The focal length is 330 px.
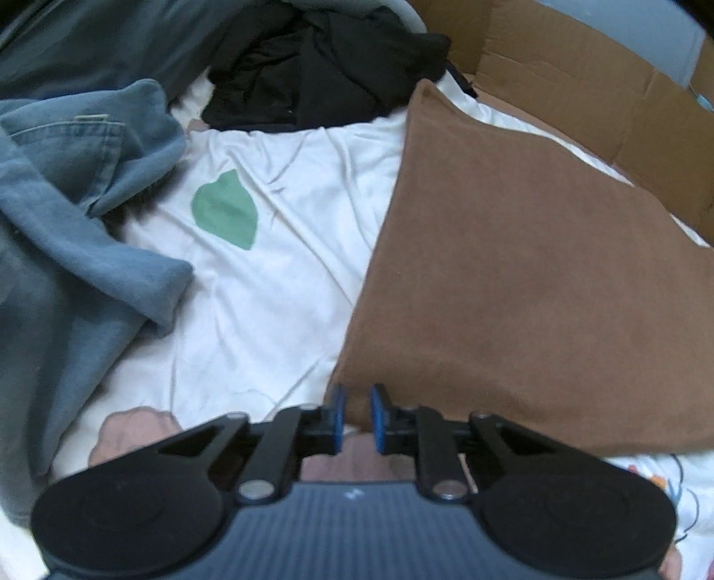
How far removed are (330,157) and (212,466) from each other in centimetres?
25.1

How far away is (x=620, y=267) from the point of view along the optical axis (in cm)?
24.0

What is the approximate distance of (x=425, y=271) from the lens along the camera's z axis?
20.6cm

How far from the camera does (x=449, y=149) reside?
27.2cm

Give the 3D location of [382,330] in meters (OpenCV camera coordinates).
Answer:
(0.015, 0.009, 0.178)

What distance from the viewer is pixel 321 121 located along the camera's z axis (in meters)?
0.27

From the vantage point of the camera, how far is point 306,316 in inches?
7.48

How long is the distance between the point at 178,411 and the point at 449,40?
45.5cm

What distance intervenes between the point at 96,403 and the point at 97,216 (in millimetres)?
131

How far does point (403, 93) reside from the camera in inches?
11.34

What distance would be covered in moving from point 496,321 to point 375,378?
0.09 m

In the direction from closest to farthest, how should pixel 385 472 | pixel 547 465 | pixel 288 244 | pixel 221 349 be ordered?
pixel 547 465 → pixel 385 472 → pixel 221 349 → pixel 288 244

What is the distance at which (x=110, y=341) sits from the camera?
15.4cm

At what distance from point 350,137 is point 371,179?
5.1 cm

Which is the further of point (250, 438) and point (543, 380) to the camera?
point (543, 380)

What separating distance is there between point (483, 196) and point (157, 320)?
0.26m

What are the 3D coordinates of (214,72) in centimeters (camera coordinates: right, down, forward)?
(-15.9, -27.3, 27.7)

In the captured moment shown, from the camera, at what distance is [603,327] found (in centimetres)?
20.3

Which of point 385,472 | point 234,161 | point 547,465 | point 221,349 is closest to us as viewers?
point 547,465

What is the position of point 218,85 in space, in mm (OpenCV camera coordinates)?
(-158, -262, 292)

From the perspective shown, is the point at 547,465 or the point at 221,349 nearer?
the point at 547,465

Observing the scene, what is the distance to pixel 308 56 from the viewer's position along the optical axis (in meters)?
0.27

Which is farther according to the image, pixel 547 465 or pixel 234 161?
pixel 234 161
